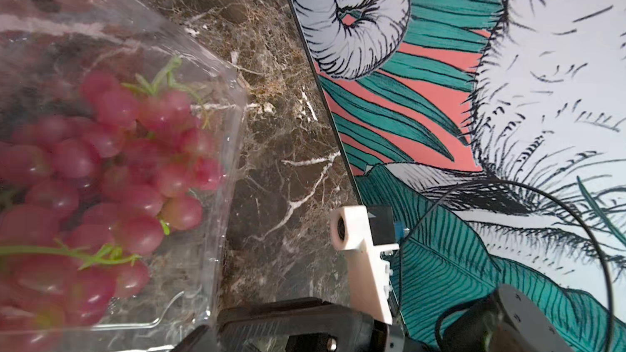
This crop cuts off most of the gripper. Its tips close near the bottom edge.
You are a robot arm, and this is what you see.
Give me the in-plane correction for aiming the gripper at the container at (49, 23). Measure in inches.
left: 7.2, up: 3.6
Forward gap along the approach axis between gripper tips and the container? Measure in inches.
5.2
